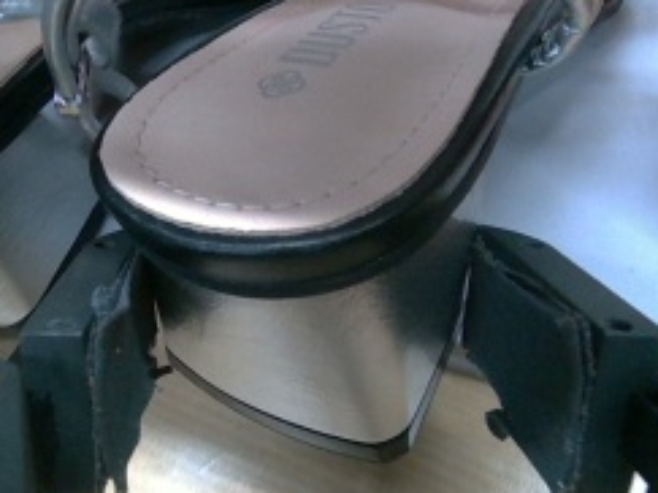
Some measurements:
[request] depth from camera for point (20, 226)
A: 12.3 centimetres
B: 6.6 centimetres
C: 23.1 centimetres
[reply] A
[request] Point (117, 115) is it farther from camera than point (553, 223)?
A: Yes
B: No
[reply] B
[request] I want to know how far point (645, 190) is from the camera.
A: 36.6 centimetres
B: 14.3 centimetres
C: 9.0 centimetres
D: 22.9 centimetres
[reply] B
[request] How much more remote from the camera is point (507, 23) than point (255, 204)?
A: 3.6 centimetres
B: 2.0 centimetres
[reply] B
